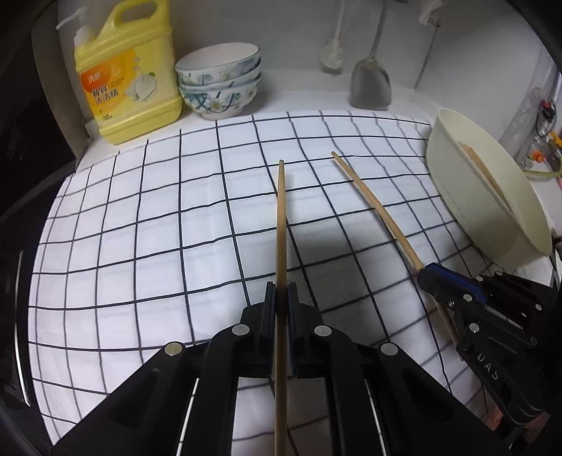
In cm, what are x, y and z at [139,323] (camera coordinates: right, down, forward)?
(-11.0, 6.9, 13.1)

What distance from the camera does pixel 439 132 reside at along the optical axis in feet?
0.650

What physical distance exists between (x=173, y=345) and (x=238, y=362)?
0.083 ft

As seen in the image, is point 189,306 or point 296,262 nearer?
point 189,306

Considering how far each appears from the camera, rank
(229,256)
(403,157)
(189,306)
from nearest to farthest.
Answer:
(189,306) < (229,256) < (403,157)

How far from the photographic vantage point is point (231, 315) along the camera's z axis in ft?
0.471

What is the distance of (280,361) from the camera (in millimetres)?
102

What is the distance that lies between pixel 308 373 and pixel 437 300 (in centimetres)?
11.9

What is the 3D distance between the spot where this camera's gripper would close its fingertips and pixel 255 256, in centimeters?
4.6

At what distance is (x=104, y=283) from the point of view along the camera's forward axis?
0.466ft

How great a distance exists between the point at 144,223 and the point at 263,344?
17.0 cm

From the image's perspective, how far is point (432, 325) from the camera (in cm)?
14.5

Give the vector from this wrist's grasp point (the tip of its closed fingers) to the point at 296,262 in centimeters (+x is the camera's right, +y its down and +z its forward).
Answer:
(1.2, -1.3, 3.9)

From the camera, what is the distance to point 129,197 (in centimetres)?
18.9

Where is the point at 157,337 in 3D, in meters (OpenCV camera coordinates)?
(-0.092, 0.077, 0.128)

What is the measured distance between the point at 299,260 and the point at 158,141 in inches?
8.87

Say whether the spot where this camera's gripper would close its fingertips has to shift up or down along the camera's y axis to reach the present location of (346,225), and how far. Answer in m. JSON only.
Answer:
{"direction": "up", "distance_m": 0.043}

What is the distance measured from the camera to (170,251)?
0.165m

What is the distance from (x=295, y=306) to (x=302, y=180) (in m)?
0.150

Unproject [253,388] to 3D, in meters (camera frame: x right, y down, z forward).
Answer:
(-0.019, 0.104, 0.117)

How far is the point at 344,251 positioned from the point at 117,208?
23.3 centimetres

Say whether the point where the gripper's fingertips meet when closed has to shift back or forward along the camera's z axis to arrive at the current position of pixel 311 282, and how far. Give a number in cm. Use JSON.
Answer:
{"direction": "forward", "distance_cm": 3.1}

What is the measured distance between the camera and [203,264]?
0.162 meters

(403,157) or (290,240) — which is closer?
(290,240)

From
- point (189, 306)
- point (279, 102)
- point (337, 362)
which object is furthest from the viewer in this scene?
point (279, 102)

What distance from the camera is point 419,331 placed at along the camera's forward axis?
0.142 metres
